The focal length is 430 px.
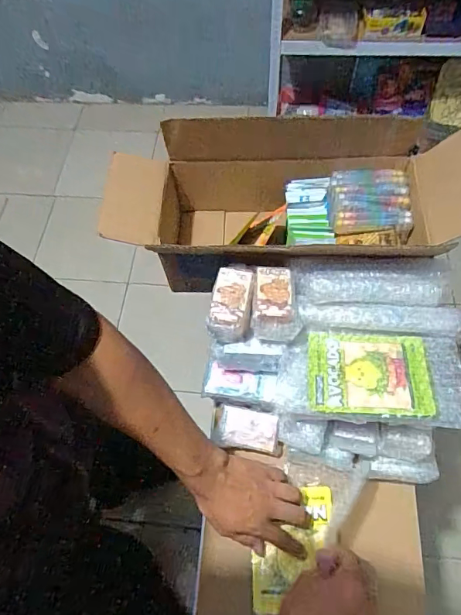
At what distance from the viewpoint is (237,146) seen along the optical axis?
0.711m

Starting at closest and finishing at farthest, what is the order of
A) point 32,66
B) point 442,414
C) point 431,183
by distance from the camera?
1. point 442,414
2. point 431,183
3. point 32,66

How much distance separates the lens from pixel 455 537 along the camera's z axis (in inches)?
48.77

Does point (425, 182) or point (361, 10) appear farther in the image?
point (361, 10)

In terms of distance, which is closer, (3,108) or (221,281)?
(221,281)

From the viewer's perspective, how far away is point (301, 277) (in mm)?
603

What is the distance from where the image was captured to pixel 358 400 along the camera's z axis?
0.532 metres

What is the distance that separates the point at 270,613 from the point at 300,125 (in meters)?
0.685

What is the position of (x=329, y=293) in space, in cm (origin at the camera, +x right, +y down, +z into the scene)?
(13.2, -1.9, 57.8)

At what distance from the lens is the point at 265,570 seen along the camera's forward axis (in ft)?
1.859

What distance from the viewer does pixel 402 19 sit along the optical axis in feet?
4.460

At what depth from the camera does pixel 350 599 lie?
0.447 m

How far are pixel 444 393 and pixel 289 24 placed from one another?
55.59 inches

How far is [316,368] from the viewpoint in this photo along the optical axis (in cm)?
57.1

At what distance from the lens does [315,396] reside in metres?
0.545

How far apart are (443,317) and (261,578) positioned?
0.414m

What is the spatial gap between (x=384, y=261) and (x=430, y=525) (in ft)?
3.399

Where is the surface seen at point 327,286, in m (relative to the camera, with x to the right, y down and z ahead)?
(0.130, -0.027, 0.578)

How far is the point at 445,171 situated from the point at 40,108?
1.895 meters

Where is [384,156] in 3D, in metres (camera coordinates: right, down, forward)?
(0.249, -0.244, 0.699)

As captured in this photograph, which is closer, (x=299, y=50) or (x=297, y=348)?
(x=297, y=348)

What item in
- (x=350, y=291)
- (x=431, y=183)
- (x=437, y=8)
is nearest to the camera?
(x=350, y=291)

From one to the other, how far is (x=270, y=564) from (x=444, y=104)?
176.5cm
